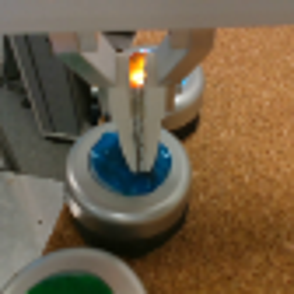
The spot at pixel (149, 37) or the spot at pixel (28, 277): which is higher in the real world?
The spot at pixel (28, 277).
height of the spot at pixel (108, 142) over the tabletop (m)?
Approximately 0.048 m.
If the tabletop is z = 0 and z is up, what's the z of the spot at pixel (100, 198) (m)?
Approximately 0.039 m.
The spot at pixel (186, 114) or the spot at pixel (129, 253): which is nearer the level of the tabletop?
The spot at pixel (129, 253).
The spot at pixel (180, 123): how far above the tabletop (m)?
Approximately 0.020 m.
